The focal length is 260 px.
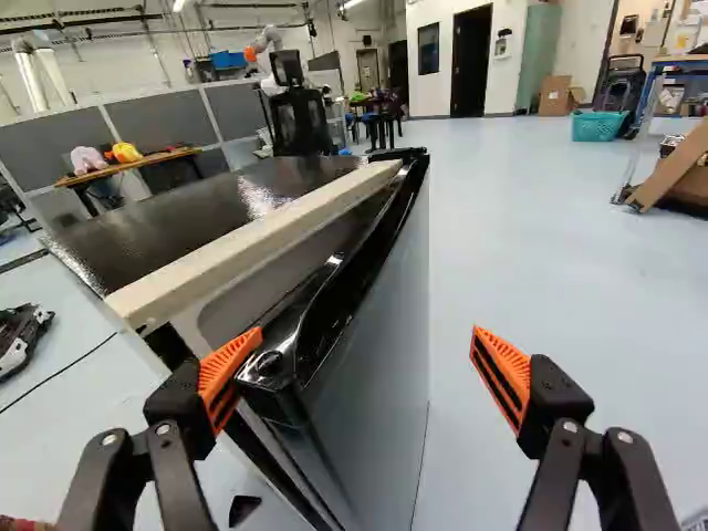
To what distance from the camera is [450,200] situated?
2.360m

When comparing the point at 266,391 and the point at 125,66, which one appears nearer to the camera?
the point at 266,391

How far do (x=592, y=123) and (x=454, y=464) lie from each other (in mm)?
4396

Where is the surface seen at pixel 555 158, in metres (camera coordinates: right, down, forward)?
(2.169, -1.336, 2.965)

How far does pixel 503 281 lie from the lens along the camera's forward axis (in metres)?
1.372

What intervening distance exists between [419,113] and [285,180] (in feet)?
26.220

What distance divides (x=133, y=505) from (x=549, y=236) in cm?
206.1

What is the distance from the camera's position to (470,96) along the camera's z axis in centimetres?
602.7

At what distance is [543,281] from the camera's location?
1335 millimetres

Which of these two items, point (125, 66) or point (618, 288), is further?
point (125, 66)

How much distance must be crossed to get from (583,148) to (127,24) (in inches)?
294.16

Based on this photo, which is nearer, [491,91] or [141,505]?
[141,505]

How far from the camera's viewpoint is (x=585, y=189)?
7.197 ft

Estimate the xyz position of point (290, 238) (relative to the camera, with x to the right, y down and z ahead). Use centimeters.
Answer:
(-7.8, -4.0, 27.9)

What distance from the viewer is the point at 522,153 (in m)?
3.323

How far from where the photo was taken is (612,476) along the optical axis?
0.316ft

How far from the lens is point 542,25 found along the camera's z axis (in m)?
4.650
